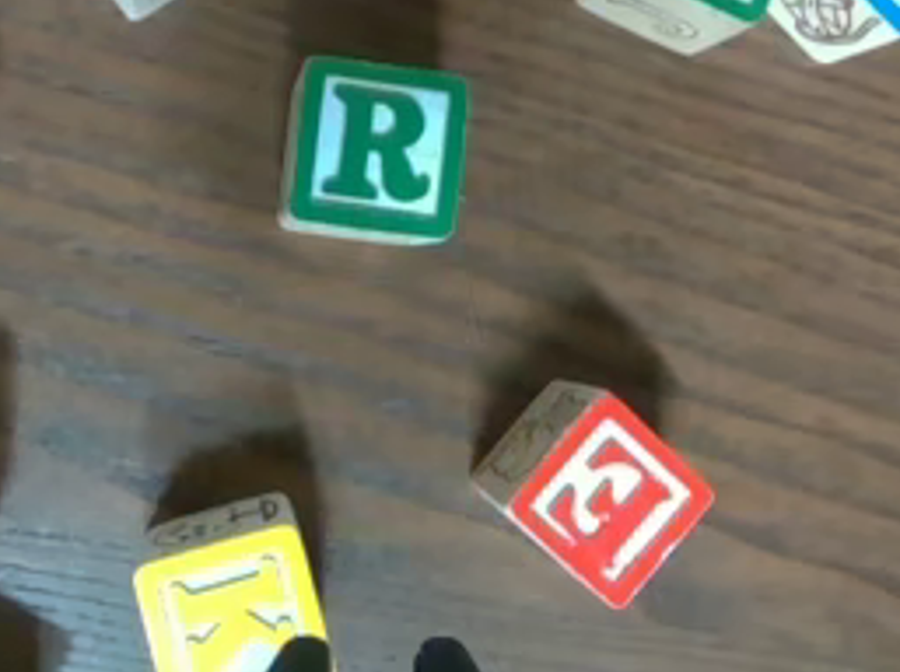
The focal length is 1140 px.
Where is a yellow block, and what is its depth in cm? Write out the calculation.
Location: (225, 596)
Opposite edges: (153, 649), (317, 600)
Apparent size = √((317 - 153)² + (649 - 600)²) = 171 px
Real size ≈ 3.0 cm
Depth = focal length · real size / apparent size = 1140 · 3.0 / 171 = 20.0 cm
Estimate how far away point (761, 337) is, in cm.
24.3
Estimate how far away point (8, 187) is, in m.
0.22
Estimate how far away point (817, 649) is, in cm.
24.6
